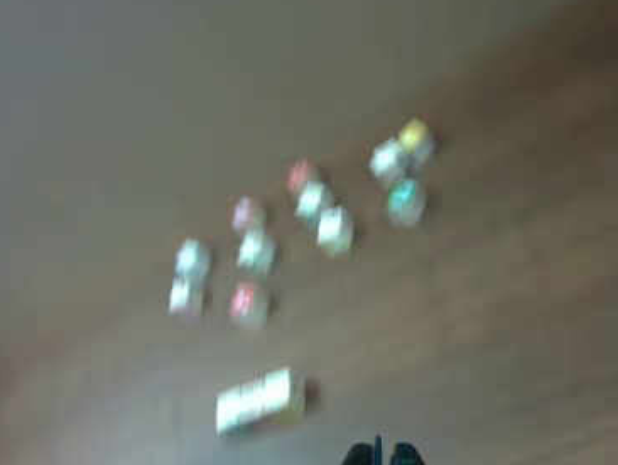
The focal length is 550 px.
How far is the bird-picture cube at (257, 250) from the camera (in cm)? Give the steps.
Real size ≈ 5.7 cm
Edges: (250, 272), (264, 232)
Apparent size = √((264 - 250)² + (272 - 232)²) = 42 px
Depth = focal length · real size / apparent size = 550 · 5.7 / 42 = 74.6 cm
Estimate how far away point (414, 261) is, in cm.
59.7
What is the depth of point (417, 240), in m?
0.610
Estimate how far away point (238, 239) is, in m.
0.760
